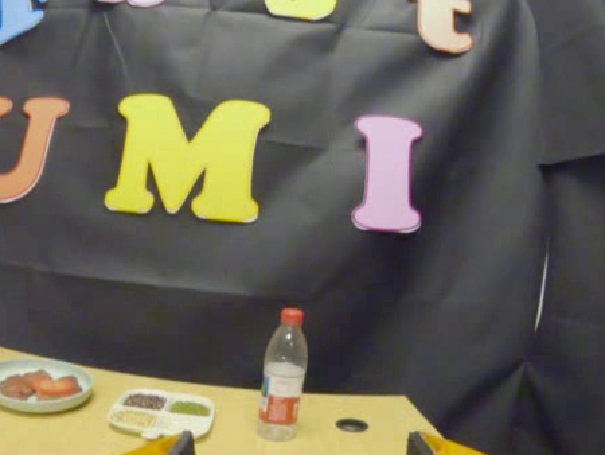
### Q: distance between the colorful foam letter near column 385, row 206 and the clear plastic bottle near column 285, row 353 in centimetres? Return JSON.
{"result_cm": 51.0}

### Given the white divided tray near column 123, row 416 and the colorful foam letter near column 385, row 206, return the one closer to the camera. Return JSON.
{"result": "white divided tray"}

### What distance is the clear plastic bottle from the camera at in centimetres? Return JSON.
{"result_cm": 58.6}

